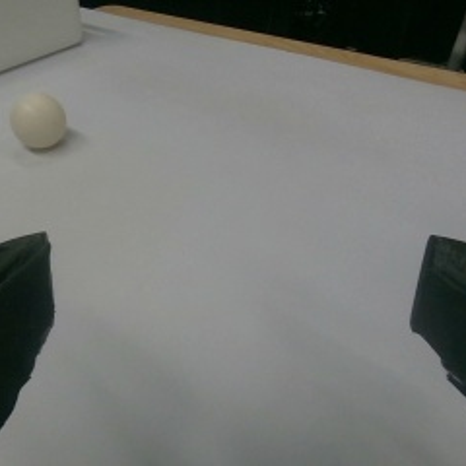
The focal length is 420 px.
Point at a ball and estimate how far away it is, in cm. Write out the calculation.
Location: (37, 121)
Opposite edges: (38, 94), (38, 150)
Size in pixels = 150 - 94 = 56 px
Actual size ≈ 4.0 cm
Distance from the camera = focal length × actual size / size in pixels = 420 × 4.0 / 56 = 30.0 cm
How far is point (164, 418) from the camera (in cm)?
16.3
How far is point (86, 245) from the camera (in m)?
0.24
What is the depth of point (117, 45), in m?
0.49
